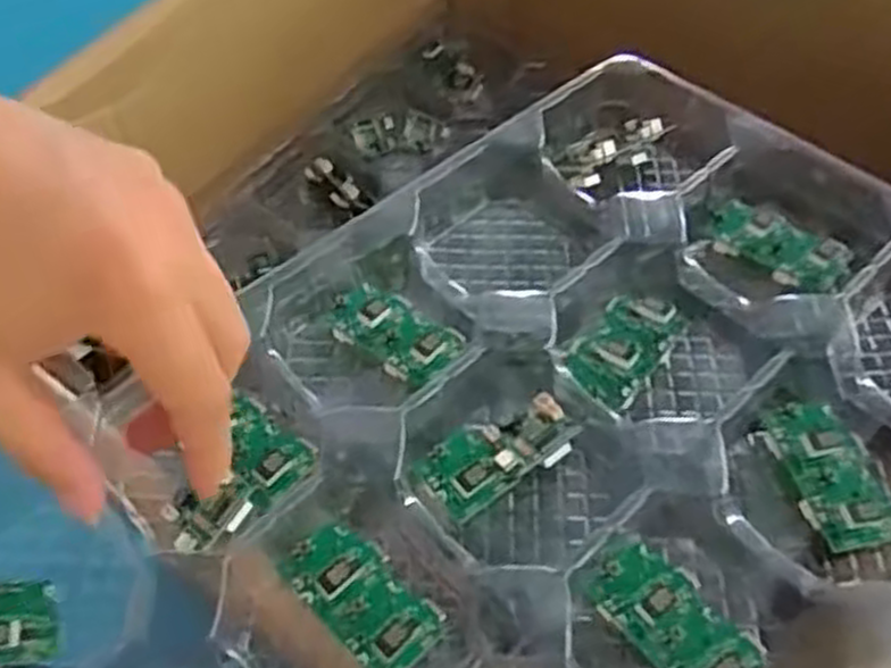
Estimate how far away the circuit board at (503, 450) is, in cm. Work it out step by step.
Endpoints: (421, 501), (563, 409)
True size ~ 6.3 cm
Apparent size = sqrt((563 - 421)**2 + (501 - 409)**2) = 169 px
Focal length ~ 880 px
Depth = focal length * true size / apparent size = 880 * 6.3 / 169 = 32.8 cm
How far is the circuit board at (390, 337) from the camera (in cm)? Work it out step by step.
Endpoints: (336, 297), (446, 366)
True size ~ 5.4 cm
Apparent size = sqrt((446 - 336)**2 + (366 - 297)**2) = 130 px
Depth = focal length * true size / apparent size = 880 * 5.4 / 130 = 36.6 cm
